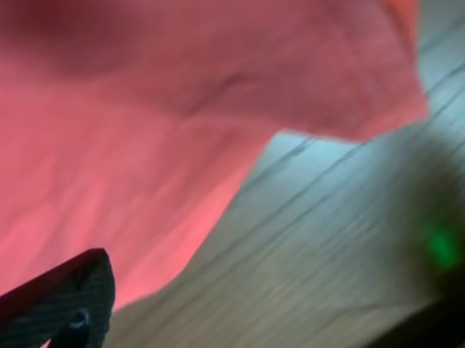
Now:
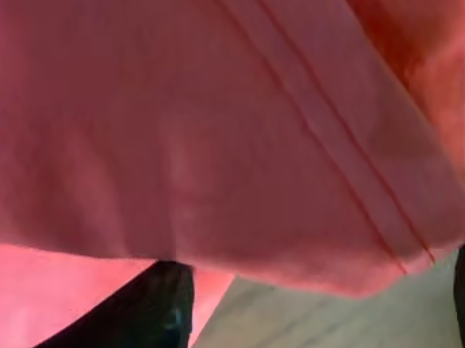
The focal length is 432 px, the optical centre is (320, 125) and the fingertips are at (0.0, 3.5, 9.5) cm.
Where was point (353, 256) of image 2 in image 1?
[351, 113]
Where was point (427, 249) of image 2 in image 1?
[395, 113]
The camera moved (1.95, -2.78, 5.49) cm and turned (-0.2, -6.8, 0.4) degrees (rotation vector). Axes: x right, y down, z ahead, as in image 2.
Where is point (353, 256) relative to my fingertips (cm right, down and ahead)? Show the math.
Match in image 1: (351, 113)
Lens distortion: small
With the camera's turn undone = (351, 113) rotated by (0.2, 6.8, -0.4) degrees = (403, 111)
Disparity in y = 111 - 256 = -145 px
Pixels from centre = 111 - 125 = -14 px
Depth = (focal length * move down - pixels from centre * move ahead) / disparity = (432 * (-2.78) - (-14) * 5.49) / (-145) = (-1200.96 - (-76.86)) / (-145) = -1124.1 / (-145) = 7.8 cm
Right of the camera = (x - centre x) * depth / focal length = (353 - 320) * 7.8 / 432 = 0.6 cm
Down from the camera = (y - centre y) * depth / focal length = (256 - 125) * 7.8 / 432 = 2.4 cm
From the fingertips = (right, down, depth) - fingertips = (0.6, 2.4, 7.8) - (0.0, 3.5, 9.5) = (0.6, -1.1, -1.7) cm
Is that point where the fingertips would close? maybe
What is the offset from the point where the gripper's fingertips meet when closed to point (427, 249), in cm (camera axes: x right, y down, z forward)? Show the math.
Match in image 1: (395, 113)
Lens distortion: small
With the camera's turn undone = (395, 113) rotated by (0.2, 6.8, -0.4) degrees = (449, 110)
Disparity in y = 110 - 249 = -139 px
Pixels from centre = 110 - 125 = -15 px
Depth = (focal length * move down - pixels from centre * move ahead) / disparity = (432 * (-2.78) - (-15) * 5.49) / (-139) = (-1200.96 - (-82.35)) / (-139) = -1118.61 / (-139) = 8.0 cm
Right of the camera = (x - centre x) * depth / focal length = (427 - 320) * 8.0 / 432 = 2.0 cm
Down from the camera = (y - centre y) * depth / focal length = (249 - 125) * 8.0 / 432 = 2.3 cm
From the fingertips = (right, down, depth) - fingertips = (2.0, 2.3, 8.0) - (0.0, 3.5, 9.5) = (2.0, -1.2, -1.5) cm
Is that point where the fingertips would close? maybe
